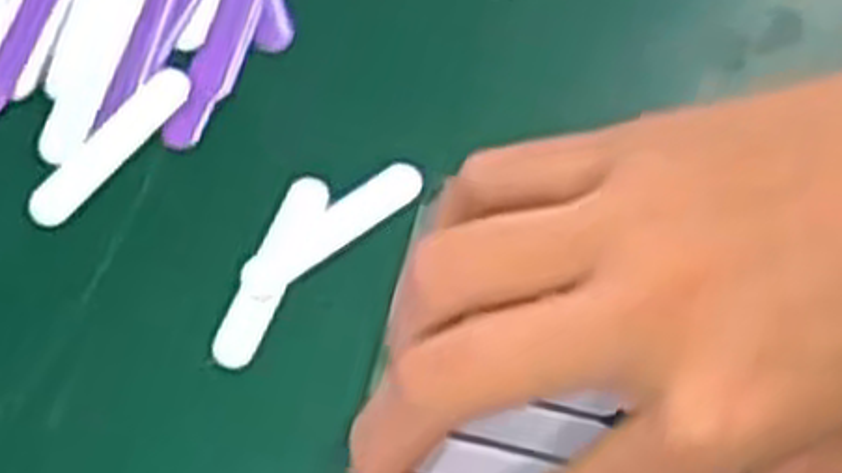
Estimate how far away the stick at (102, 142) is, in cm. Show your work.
Opposite edges: (32, 222), (184, 73)
Real size ~ 5.5 cm
Apparent size = sqrt((184 - 32)**2 + (222 - 73)**2) = 213 px
Focal length ~ 1370 px
Distance = focal length * real size / apparent size = 1370 * 5.5 / 213 = 35.4 cm
